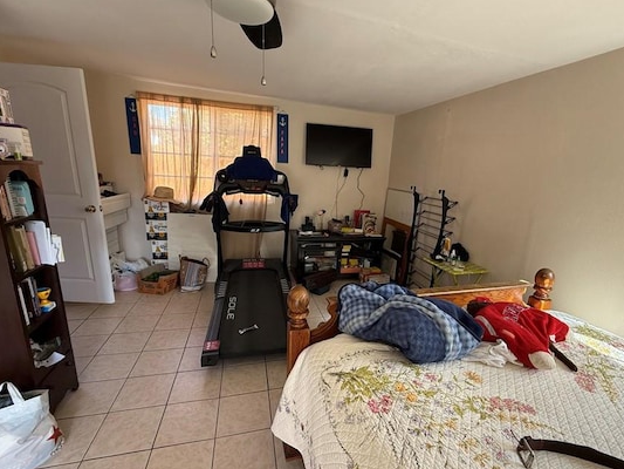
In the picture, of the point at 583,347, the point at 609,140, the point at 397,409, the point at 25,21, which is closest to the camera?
the point at 397,409

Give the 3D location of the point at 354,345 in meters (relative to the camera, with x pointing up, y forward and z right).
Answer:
(-0.49, 1.25, 0.19)

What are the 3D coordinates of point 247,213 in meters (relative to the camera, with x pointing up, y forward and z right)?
(0.25, 3.98, -0.82)

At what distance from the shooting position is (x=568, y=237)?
191 centimetres

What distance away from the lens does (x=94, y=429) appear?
5.39ft

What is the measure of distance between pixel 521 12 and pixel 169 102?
11.0 feet

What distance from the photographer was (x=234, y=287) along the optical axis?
310cm

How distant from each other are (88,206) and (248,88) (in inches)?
78.3

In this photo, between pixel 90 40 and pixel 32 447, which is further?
pixel 90 40

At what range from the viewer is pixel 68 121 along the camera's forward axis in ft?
8.59

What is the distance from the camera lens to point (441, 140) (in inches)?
128

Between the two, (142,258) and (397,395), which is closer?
(397,395)

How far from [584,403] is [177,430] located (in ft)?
6.31

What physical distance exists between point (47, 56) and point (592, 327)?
4.59m

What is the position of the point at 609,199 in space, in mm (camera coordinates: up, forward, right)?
(209, 1689, 1836)

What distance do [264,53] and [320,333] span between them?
6.92 ft

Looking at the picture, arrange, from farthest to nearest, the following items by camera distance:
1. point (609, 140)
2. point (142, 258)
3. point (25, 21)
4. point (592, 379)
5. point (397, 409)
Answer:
point (142, 258) → point (25, 21) → point (609, 140) → point (592, 379) → point (397, 409)

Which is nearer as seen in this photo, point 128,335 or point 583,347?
point 583,347

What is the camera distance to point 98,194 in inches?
108

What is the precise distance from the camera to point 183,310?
3011 mm

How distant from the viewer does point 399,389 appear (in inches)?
39.6

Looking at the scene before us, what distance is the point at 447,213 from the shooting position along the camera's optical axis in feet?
10.3

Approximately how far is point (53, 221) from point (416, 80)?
3431 millimetres
